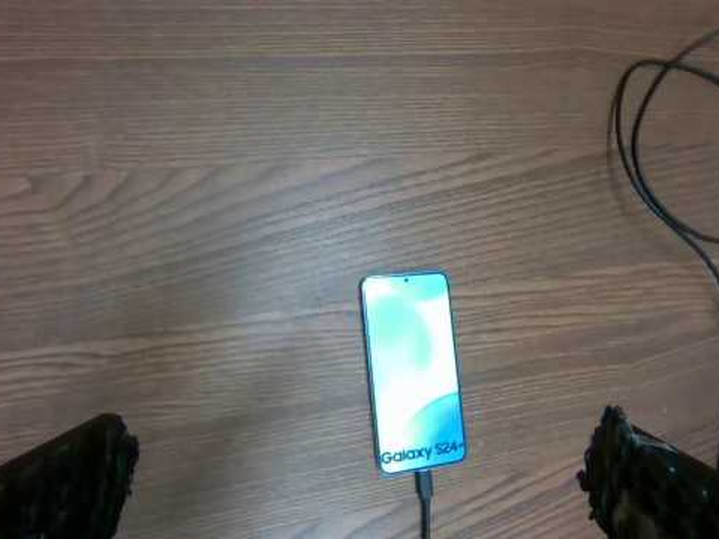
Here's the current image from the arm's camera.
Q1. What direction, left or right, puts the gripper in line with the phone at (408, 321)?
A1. right

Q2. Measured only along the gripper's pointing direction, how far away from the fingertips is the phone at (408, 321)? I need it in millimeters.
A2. 269

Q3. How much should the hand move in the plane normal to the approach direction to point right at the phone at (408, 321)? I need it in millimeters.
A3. right: 33 / down: 140

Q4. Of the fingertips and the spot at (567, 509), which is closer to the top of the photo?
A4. the fingertips

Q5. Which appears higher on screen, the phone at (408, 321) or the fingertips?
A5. the phone at (408, 321)

